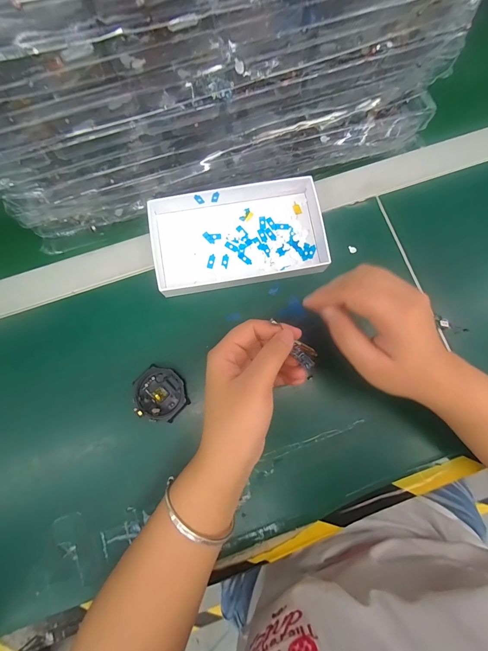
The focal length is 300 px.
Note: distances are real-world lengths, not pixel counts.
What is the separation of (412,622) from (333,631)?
0.06 metres

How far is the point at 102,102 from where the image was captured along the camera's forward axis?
0.736 ft

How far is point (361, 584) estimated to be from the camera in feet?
0.82

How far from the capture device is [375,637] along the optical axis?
0.681 ft

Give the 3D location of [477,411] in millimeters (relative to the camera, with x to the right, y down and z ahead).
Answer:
(181, 67, 234)

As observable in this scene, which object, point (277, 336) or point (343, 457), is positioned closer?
point (277, 336)

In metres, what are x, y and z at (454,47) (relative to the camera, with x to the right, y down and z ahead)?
(0.183, -0.242, 0.263)

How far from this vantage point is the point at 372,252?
333 mm

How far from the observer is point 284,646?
0.683 feet

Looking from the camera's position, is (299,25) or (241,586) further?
(241,586)

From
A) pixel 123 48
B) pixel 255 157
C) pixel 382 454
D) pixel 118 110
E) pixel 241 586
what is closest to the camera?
pixel 123 48

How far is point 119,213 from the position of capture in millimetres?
334

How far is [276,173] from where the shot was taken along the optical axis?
1.120 ft

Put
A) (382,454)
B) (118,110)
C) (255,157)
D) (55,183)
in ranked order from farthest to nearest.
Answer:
(382,454), (255,157), (55,183), (118,110)

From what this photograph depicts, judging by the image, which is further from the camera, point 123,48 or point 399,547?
point 399,547

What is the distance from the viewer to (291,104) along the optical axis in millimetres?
274

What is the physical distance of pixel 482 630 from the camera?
183mm

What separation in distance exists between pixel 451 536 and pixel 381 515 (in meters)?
0.07

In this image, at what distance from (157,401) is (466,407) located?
0.27m

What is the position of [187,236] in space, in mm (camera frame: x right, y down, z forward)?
(-62, -97, 329)

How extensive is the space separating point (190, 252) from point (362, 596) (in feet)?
1.11

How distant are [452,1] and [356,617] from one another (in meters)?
0.48

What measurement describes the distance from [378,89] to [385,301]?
24.0 centimetres
